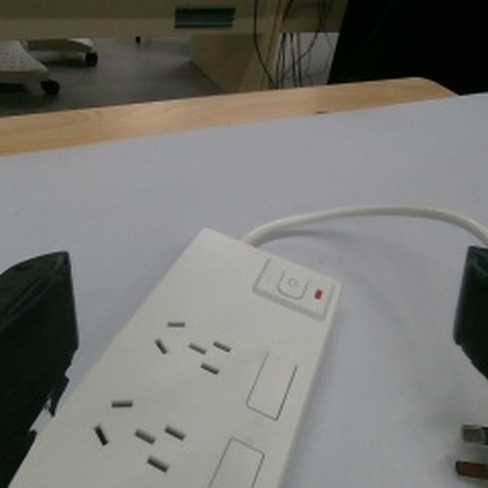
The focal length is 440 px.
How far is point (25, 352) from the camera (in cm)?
7.2
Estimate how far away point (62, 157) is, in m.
0.33
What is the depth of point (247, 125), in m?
0.40
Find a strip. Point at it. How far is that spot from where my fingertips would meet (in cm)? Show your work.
Where the fingertips would meet: at (257, 273), depth: about 11.4 cm
Strip: at (196, 397), depth: about 17.7 cm
Forward = object depth - fingertip depth = 17.7 - 11.4 = 6.3 cm
Right of the fingertips: about -1.9 cm
Down from the fingertips: about 5.4 cm
Total distance = sqrt(forward^2 + right^2 + down^2) = sqrt(6.3^2 + (-1.9)^2 + 5.4^2) = 8.5 cm
